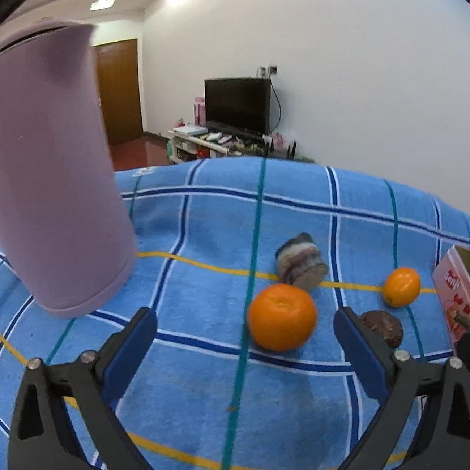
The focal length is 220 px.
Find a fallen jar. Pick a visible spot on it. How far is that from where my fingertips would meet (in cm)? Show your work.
Where the fingertips would meet: at (244, 305), depth: about 13.1 cm
Fallen jar: at (302, 262), depth: about 16.7 cm
Ahead = object depth - fingertip depth = 16.7 - 13.1 = 3.6 cm
Right of the fingertips: about 4.4 cm
Down from the fingertips: about -2.3 cm
Total distance = sqrt(ahead^2 + right^2 + down^2) = sqrt(3.6^2 + 4.4^2 + (-2.3)^2) = 6.1 cm
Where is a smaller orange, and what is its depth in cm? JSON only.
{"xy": [401, 286], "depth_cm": 15.8}
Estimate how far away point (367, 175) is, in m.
0.234
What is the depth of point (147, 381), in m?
0.117
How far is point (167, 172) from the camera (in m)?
0.243
